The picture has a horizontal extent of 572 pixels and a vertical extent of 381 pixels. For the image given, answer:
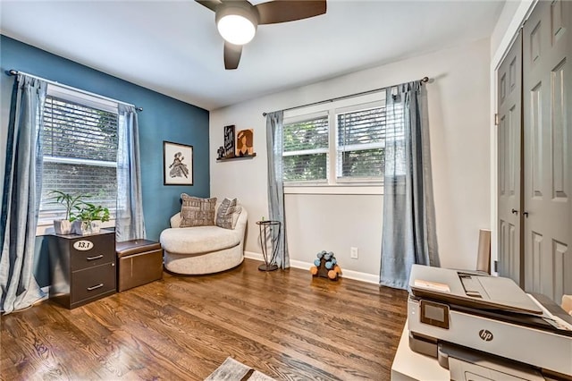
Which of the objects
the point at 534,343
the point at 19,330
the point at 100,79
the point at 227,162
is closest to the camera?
the point at 534,343

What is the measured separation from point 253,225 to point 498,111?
3108 millimetres

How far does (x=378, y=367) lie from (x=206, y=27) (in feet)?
9.19

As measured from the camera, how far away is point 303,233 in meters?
3.31

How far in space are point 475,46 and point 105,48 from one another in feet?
11.7

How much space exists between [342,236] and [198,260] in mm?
1811

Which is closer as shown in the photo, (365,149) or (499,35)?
(499,35)

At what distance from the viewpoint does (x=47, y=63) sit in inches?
96.4

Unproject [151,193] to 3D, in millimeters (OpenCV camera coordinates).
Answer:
(-1904, 44, 3449)

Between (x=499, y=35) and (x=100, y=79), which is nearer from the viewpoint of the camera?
(x=499, y=35)

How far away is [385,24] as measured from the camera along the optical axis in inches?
80.8

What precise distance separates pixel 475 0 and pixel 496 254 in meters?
2.00

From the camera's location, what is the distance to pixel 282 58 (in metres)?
2.57

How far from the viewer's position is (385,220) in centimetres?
263

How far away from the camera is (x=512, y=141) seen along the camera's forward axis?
5.51 feet

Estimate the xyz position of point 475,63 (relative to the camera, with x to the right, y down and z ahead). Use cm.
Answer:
(180, -121, 231)

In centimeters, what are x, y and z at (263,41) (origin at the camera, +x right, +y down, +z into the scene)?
(-21, -138, 226)

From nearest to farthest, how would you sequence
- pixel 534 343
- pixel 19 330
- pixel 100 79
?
pixel 534 343 → pixel 19 330 → pixel 100 79

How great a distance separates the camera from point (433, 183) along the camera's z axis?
2.51 m

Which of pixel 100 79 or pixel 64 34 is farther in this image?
pixel 100 79

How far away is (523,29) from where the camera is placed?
1.47 metres

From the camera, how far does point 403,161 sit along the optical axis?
2547 mm

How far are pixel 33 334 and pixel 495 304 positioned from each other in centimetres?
279
